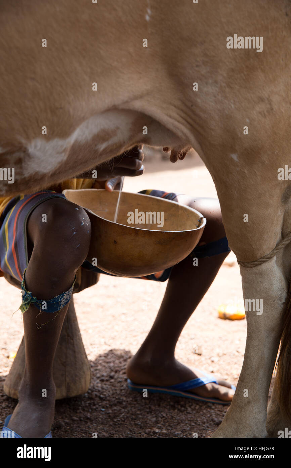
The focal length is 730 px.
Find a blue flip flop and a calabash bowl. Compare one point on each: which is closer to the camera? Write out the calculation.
Blue flip flop: at (181, 389), depth ~ 161.0 cm
Calabash bowl: at (136, 236), depth ~ 135.7 cm
Comparison: 135.7 < 161.0
Closer to the camera: calabash bowl
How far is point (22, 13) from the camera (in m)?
1.10
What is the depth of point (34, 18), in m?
1.10
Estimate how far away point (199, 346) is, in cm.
185.0
